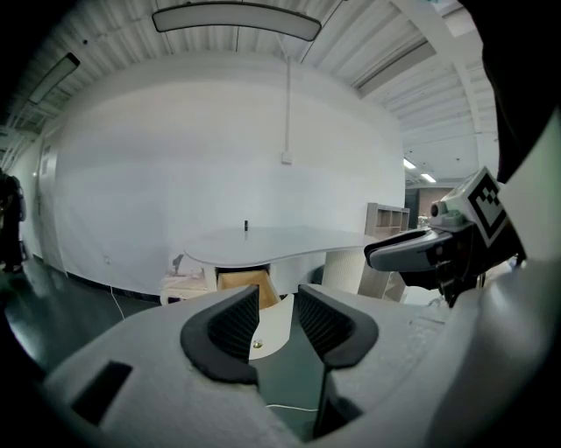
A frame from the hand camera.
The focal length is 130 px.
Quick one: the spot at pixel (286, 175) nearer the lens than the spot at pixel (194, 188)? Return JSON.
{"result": false}

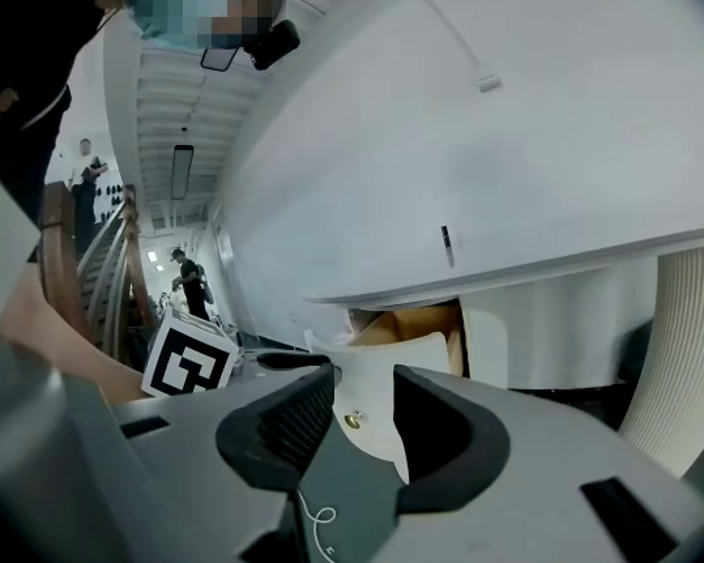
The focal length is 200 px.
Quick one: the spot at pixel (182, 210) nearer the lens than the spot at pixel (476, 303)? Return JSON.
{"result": false}

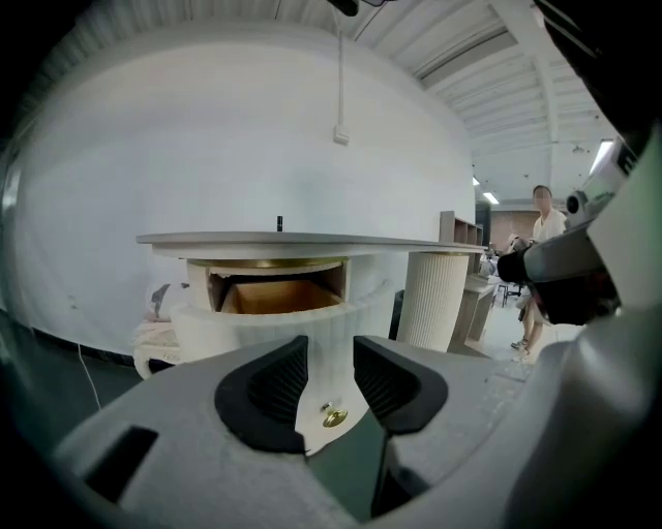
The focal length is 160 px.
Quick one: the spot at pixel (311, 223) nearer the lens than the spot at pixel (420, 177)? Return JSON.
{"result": true}

